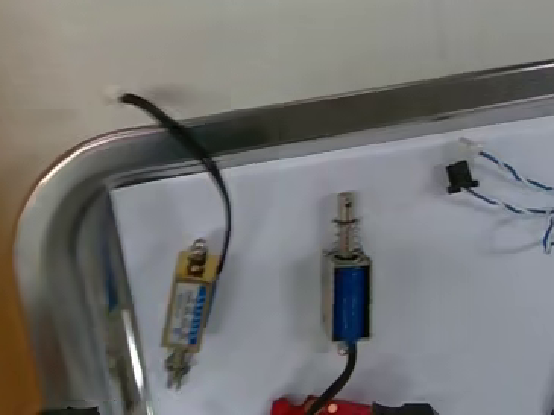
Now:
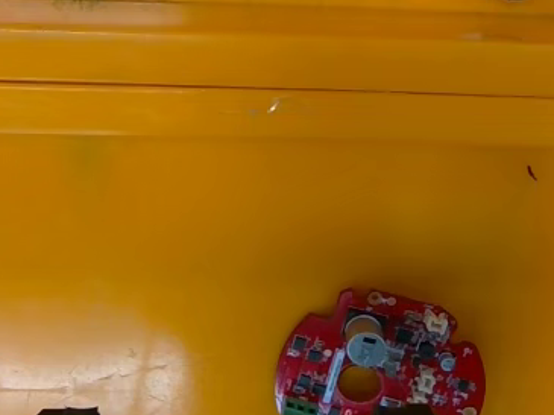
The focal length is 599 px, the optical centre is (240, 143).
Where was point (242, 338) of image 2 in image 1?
out of view
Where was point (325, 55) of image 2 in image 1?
out of view
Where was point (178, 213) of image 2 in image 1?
out of view
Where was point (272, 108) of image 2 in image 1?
out of view
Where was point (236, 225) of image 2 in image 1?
out of view
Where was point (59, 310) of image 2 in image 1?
out of view
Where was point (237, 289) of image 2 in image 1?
out of view
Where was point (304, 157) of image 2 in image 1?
out of view
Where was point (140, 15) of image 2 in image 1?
out of view
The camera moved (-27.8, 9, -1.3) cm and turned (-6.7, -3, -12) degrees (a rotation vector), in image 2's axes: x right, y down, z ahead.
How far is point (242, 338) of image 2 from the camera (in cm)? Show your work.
Match in image 1: out of view, so can't triangulate
Depth ≈ 26.8 cm
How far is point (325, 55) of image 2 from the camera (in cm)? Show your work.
Match in image 1: out of view, so can't triangulate
Depth ≈ 16.8 cm
